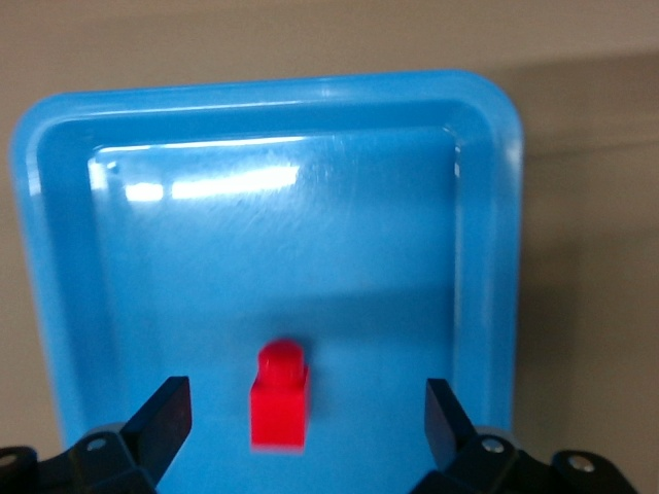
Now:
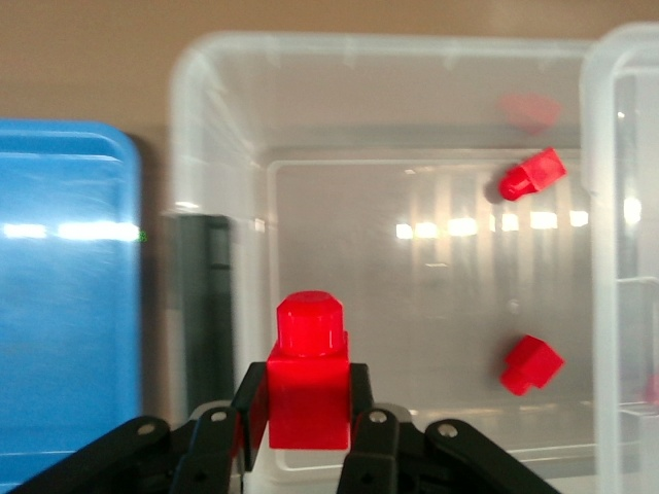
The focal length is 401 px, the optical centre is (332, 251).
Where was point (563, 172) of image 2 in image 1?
out of view
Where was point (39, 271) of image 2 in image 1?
[330, 315]
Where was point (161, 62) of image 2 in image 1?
out of view
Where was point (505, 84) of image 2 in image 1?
out of view
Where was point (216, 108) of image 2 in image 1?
out of view
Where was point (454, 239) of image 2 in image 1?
out of view
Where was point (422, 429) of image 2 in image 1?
on the gripper
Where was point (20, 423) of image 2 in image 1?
out of view
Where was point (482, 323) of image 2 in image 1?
out of view
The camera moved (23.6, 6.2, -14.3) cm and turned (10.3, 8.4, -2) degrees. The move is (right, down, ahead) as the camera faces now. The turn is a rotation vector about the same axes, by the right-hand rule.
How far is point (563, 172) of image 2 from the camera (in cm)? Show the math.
In image 1: out of view, so can't triangulate
Depth ≈ 37.5 cm
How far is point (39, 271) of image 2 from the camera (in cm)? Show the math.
In image 1: (330, 315)
Lens distortion: small
With the camera's turn undone = (330, 315) rotated by (-10.3, -8.4, 2) degrees = (265, 392)
Parallax in x = 265 − 39 = 226 px
Pixels from centre = 265 − 332 = -67 px
Depth = (focal length × move right − pixels from centre × move ahead) ÷ parallax = (401 × 23.6 − (-67) × (-14.3)) ÷ 226 = (9463.6 − 958.1) ÷ 226 = 8505.5 ÷ 226 = 37.6 cm
